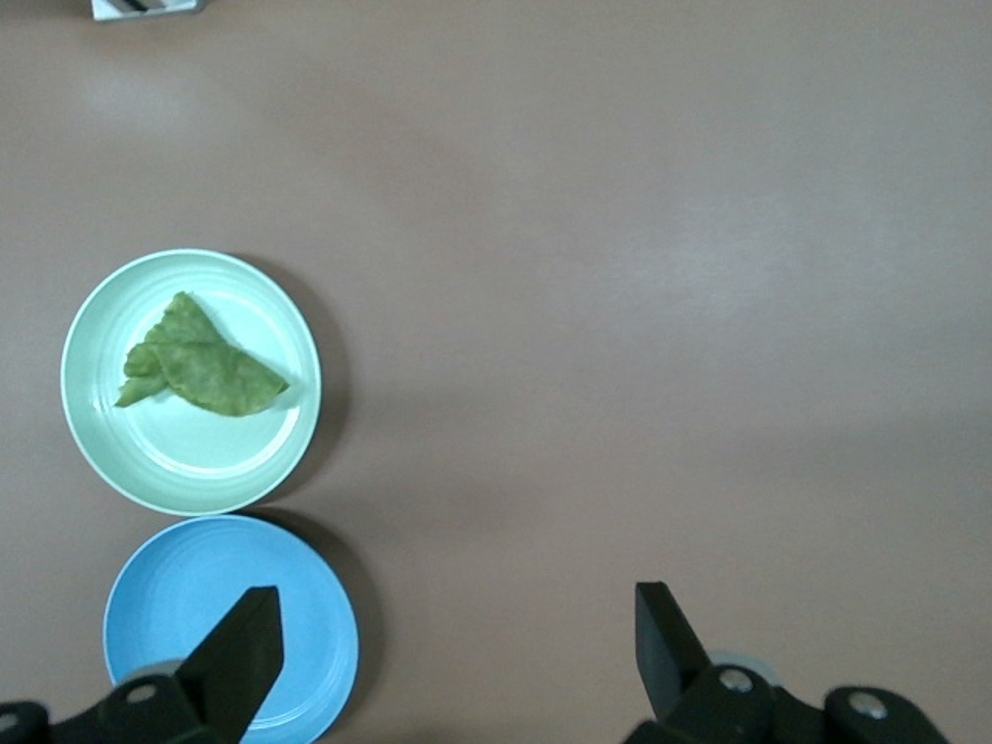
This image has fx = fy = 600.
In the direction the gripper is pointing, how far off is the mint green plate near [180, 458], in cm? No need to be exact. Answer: Roughly 30 cm.
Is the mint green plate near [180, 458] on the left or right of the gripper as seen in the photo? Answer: For the mint green plate near [180, 458], it's left.
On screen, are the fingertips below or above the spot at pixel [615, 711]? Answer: The fingertips appear above the spot at pixel [615, 711] in the image.
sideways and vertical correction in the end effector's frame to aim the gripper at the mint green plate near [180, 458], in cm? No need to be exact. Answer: You'd move 23 cm left and 4 cm down.
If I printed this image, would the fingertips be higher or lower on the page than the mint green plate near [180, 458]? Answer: The fingertips are lower in the image.
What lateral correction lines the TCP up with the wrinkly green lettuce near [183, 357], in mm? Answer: Estimate: 212 mm left.
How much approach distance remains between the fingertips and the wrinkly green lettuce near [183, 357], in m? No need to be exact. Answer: Looks like 0.27 m.
